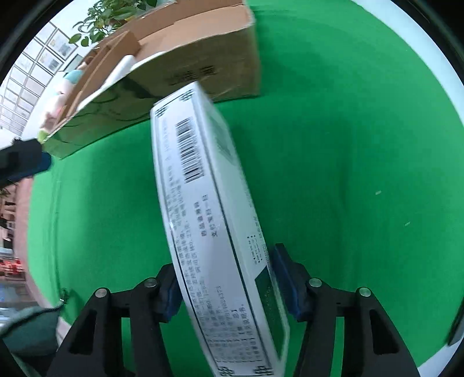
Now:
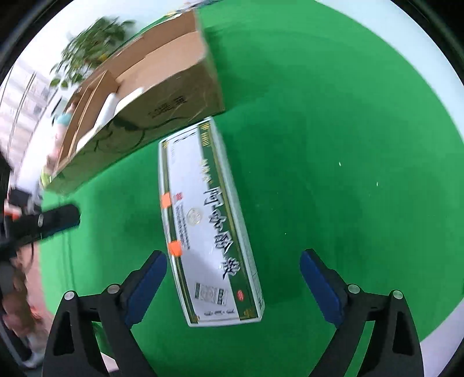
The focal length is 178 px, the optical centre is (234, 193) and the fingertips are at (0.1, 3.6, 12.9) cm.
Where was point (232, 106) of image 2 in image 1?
[269, 92]
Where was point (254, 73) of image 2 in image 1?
[303, 66]
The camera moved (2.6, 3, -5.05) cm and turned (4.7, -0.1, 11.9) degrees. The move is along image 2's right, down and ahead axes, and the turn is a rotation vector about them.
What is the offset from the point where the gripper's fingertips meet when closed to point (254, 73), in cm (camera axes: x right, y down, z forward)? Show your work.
In image 1: (303, 66)
Lens distortion: too large to triangulate
Depth: about 24.7 cm
Right of the camera: about 3.4 cm
Down from the camera: about -20.0 cm
From the fingertips = (right, down, depth) - fingertips = (3.4, -20.0, 24.7) - (0.1, 3.6, 12.9) = (3.3, -23.6, 11.8) cm
Between the fingers? no
